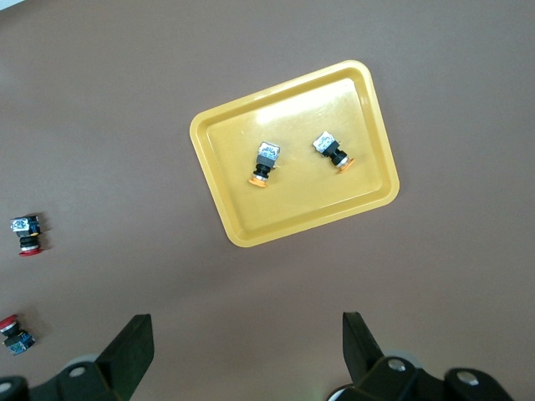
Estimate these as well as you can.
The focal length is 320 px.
**Question:** What's the actual width across the yellow tray, in mm? A rough figure will do.
**Answer:** 333

